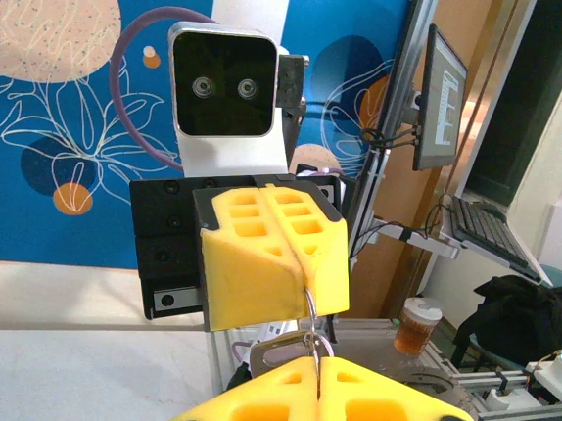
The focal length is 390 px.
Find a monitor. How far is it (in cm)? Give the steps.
Position in the image: (444, 69)
Opposite edges: (432, 168), (449, 44)
Size in the image = √((449 - 432)² + (168 - 44)²) = 125 px
Actual size ≈ 22.5 cm
Depth = focal length × actual size / size in the image = 390 × 22.5 / 125 = 70.2 cm
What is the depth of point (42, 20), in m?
0.57
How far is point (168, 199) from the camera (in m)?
0.17
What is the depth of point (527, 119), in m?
2.35
